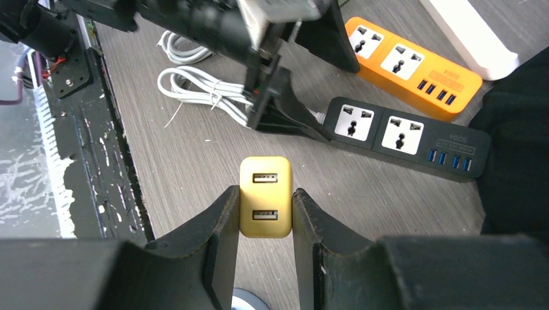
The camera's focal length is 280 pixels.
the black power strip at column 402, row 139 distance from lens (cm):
28.8
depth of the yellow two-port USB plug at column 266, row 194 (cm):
13.5
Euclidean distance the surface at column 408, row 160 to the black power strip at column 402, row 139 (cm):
2.1
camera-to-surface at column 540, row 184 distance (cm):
22.1
